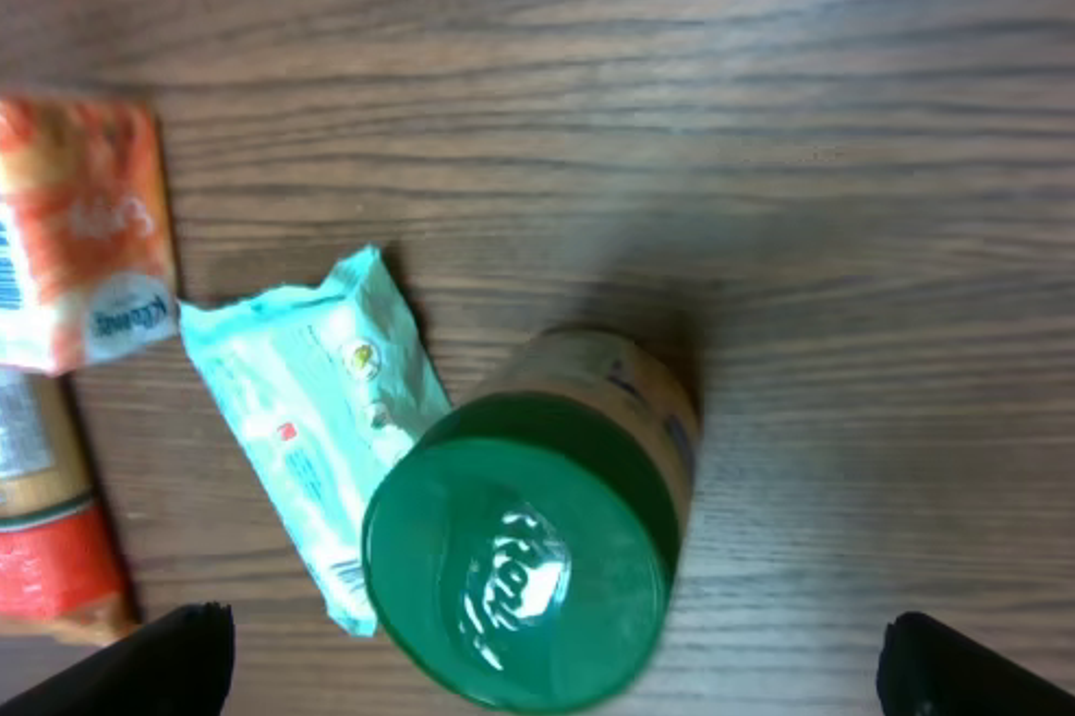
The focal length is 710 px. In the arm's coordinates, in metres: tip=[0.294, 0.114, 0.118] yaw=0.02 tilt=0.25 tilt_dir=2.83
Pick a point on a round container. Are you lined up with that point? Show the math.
Round container: pixel (528, 509)
Spot straight below the gripper: (608, 506)
Error right in the picture ≈ -0.015 m
Error up in the picture ≈ -0.003 m
Picture right, in the arm's axes = (cos(yaw), sin(yaw)) = (cos(0.02), sin(0.02)) = (1.000, 0.020)
Picture up, in the arm's axes = (-sin(yaw), cos(yaw)) = (-0.020, 1.000)
Move = error right × picture right + error up × picture up = -0.015 × (1.000, 0.020) + (-0.003) × (-0.020, 1.000) = (-0.015, -0.003) m
New position = tip + move = (0.294, 0.114) + (-0.015, -0.003) = (0.279, 0.111) m
Distance to move = √((-0.015)² + (-0.003)²) = 0.015 m
Lined up (within 0.02 m)? 0.015 < 0.02, so yes
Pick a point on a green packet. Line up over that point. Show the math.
Green packet: pixel (310, 359)
Spot straight below the gripper: (608, 506)
Error right in the picture ≈ -0.098 m
Error up in the picture ≈ 0.003 m
Picture right, in the arm's axes = (cos(yaw), sin(yaw)) = (cos(0.02), sin(0.02)) = (1.000, 0.020)
Picture up, in the arm's axes = (-sin(yaw), cos(yaw)) = (-0.020, 1.000)
Move = error right × picture right + error up × picture up = -0.098 × (1.000, 0.020) + 0.003 × (-0.020, 1.000) = (-0.098, 0.001) m
New position = tip + move = (0.294, 0.114) + (-0.098, 0.001) = (0.196, 0.115) m
Distance to move = √((-0.098)² + 0.001²) = 0.098 m
Already lined up (within 0.02 m)? 0.098 ≥ 0.02, so no
